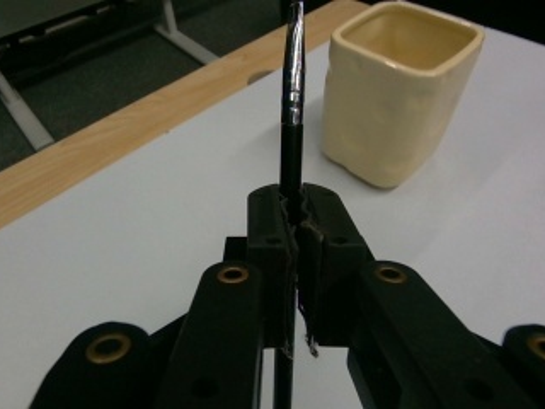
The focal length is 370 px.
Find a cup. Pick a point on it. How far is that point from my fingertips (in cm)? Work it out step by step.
Where the fingertips would meet: pixel (287, 229), depth: about 11.4 cm
Cup: pixel (404, 48), depth: about 29.6 cm
Forward = object depth - fingertip depth = 29.6 - 11.4 = 18.2 cm
Right of the fingertips: about 11.0 cm
Down from the fingertips: about -13.3 cm
Total distance = sqrt(forward^2 + right^2 + down^2) = sqrt(18.2^2 + 11.0^2 + (-13.3)^2) = 25.1 cm
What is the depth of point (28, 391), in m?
0.22
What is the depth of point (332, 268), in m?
0.08
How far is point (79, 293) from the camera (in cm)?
26.3
